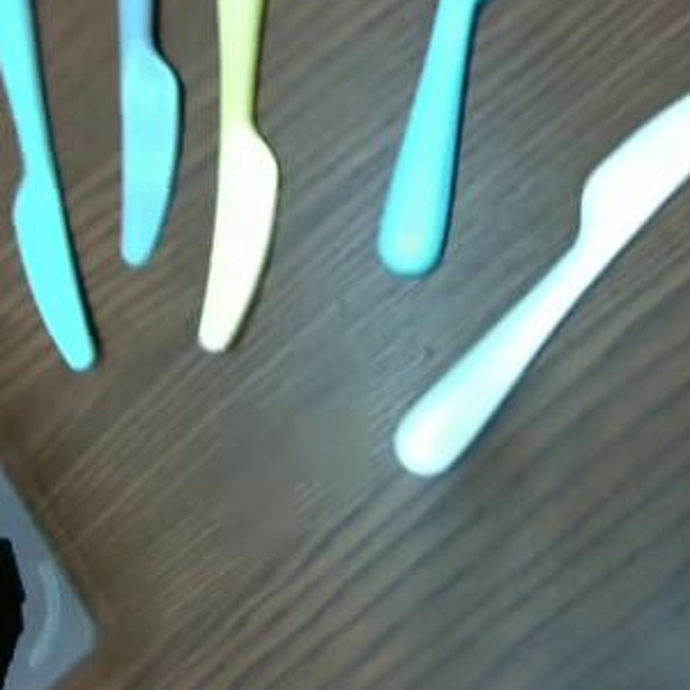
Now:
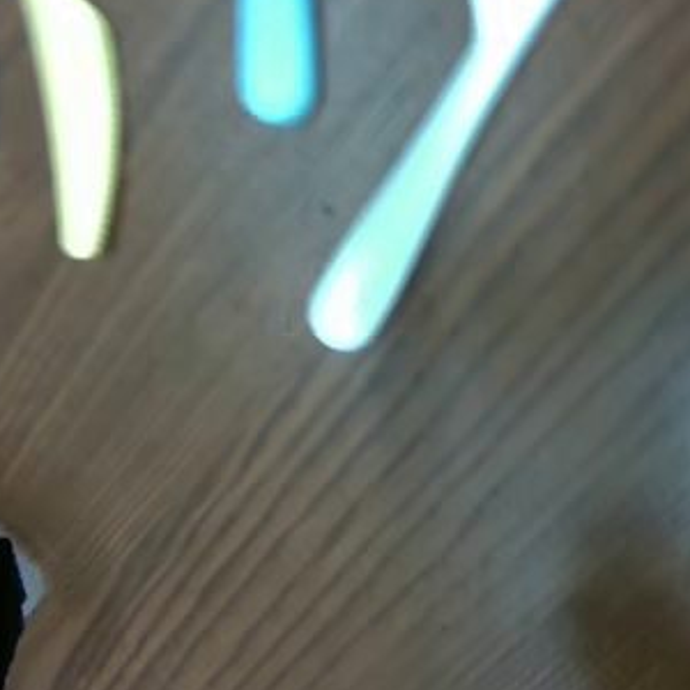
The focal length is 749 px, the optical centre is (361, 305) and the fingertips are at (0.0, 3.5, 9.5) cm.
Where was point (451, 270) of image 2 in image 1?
[526, 422]
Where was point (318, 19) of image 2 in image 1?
[451, 195]
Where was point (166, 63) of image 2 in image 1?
[318, 207]
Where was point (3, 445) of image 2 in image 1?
[93, 500]
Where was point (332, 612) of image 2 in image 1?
out of view
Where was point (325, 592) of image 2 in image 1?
out of view
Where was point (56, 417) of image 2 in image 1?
[147, 484]
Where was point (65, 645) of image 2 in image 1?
out of view
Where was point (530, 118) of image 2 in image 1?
[614, 306]
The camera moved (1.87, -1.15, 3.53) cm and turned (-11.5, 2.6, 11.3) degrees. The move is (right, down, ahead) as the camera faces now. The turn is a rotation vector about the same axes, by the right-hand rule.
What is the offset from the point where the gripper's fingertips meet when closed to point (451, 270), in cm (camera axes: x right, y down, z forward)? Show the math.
Same point in image 1: (526, 422)
Lens distortion: small
With the camera's turn undone = (526, 422) rotated by (11.5, -2.6, -11.3) degrees = (494, 241)
Shift in x = 494 - 451 = 43 px
Pixels from centre = 494 - 361 = 133 px
Depth = (focal length * move right - pixels from centre * move ahead) / shift = (749 * 1.87 - 133 * 3.53) / 43 = (1400.63 - 469.49) / 43 = 931.14 / 43 = 21.7 cm
Right of the camera = (x - centre x) * depth / focal length = (451 - 361) * 21.7 / 749 = 2.6 cm
Down from the camera = (y - centre y) * depth / focal length = (270 - 305) * 21.7 / 749 = -1.0 cm
Offset = (right, down, depth) - fingertips = (2.6, -1.0, 21.7) - (0.0, 3.5, 9.5) = (2.6, -4.5, 12.2) cm
Between the fingers? no
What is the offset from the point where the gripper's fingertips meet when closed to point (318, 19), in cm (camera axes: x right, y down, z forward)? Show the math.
Same point in image 1: (451, 195)
Lens distortion: small
With the camera's turn undone = (451, 195) rotated by (11.5, -2.6, -11.3) degrees = (381, 23)
Shift in x = 381 - 318 = 63 px
Pixels from centre = 381 - 361 = 20 px
Depth = (focal length * move right - pixels from centre * move ahead) / shift = (749 * 1.87 - 20 * 3.53) / 63 = (1400.63 - 70.6) / 63 = 1330.03 / 63 = 21.1 cm
Right of the camera = (x - centre x) * depth / focal length = (318 - 361) * 21.1 / 749 = -1.2 cm
Down from the camera = (y - centre y) * depth / focal length = (19 - 305) * 21.1 / 749 = -8.1 cm
Offset = (right, down, depth) - fingertips = (-1.2, -8.1, 21.1) - (0.0, 3.5, 9.5) = (-1.2, -11.6, 11.6) cm
Between the fingers? no
